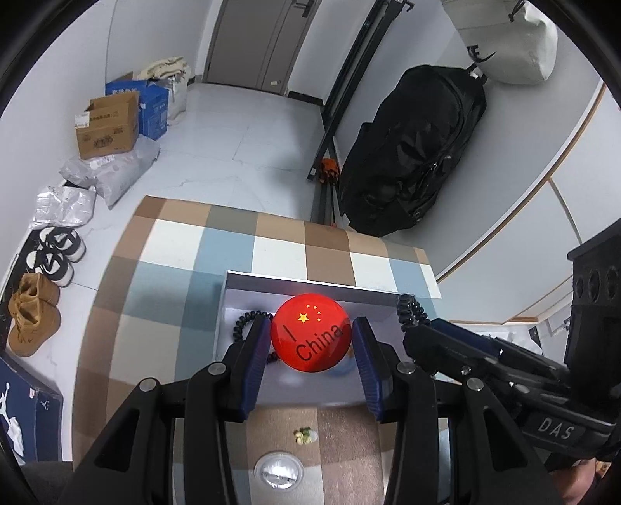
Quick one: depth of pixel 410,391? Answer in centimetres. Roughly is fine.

6

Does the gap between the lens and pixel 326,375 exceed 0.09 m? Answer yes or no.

yes

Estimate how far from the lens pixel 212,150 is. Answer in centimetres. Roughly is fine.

104

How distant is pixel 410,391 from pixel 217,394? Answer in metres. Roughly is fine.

0.06

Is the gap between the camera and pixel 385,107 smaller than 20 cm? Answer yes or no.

no

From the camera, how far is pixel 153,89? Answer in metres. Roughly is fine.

0.72

